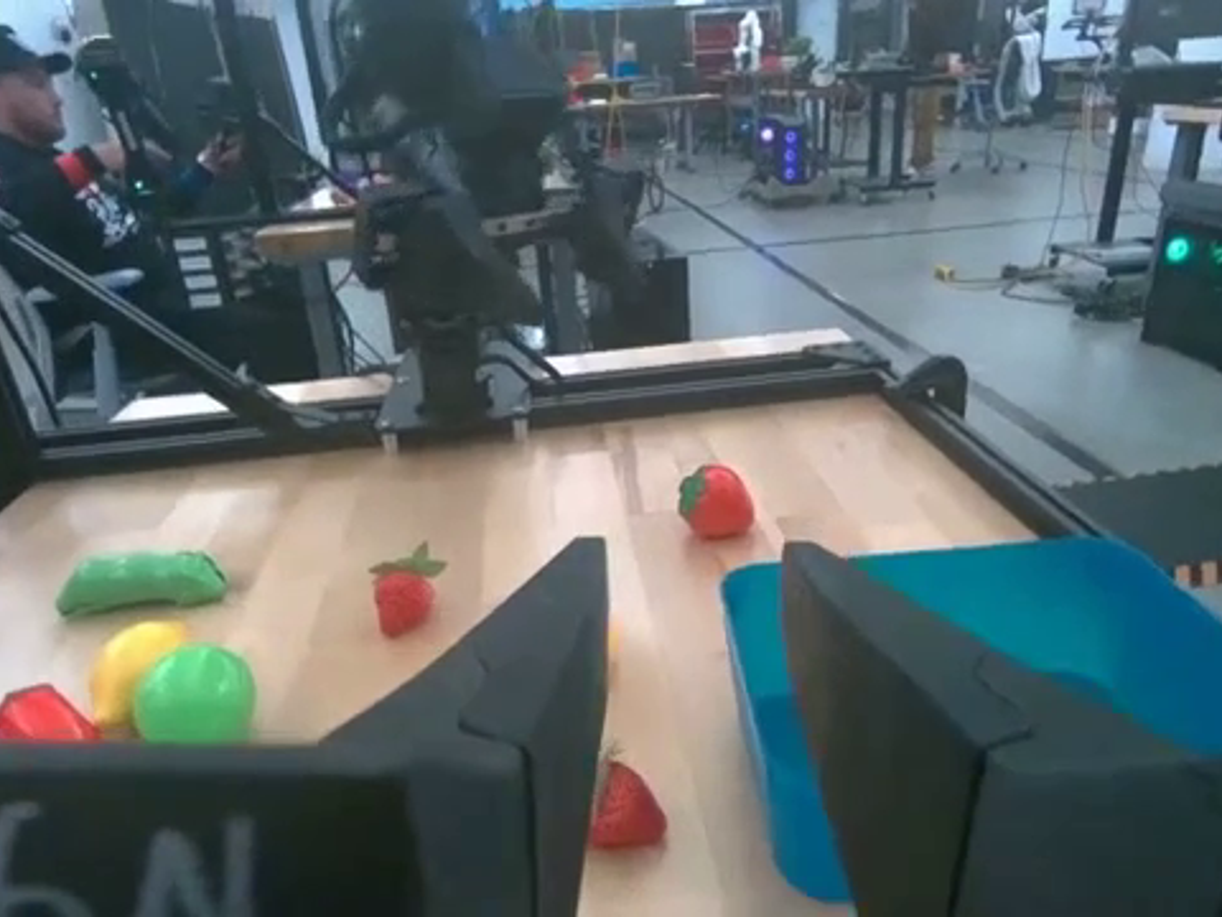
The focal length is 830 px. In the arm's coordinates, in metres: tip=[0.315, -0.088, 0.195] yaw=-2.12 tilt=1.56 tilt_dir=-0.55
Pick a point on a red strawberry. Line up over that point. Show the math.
Red strawberry: pixel (406, 594)
Spot straight below the gripper: below the picture
Offset right in the picture ≈ -0.138 m
Offset up in the picture ≈ 0.299 m
Picture right, in the arm's axes = (cos(yaw), sin(yaw)) = (cos(-2.12), sin(-2.12)) = (-0.522, -0.853)
Picture up, in the arm's axes = (-sin(yaw), cos(yaw)) = (0.853, -0.522)
Move = offset right × picture right + offset up × picture up = -0.138 × (-0.522, -0.853) + 0.299 × (0.853, -0.522) = (0.327, -0.038) m
Goal = tip + move = (0.315, -0.088) + (0.327, -0.038) = (0.642, -0.126) m
Length of the move = √(0.327² + (-0.038)²) = 0.329 m
Lined up before moving (within 0.02 m)? 0.329 ≥ 0.02, so no
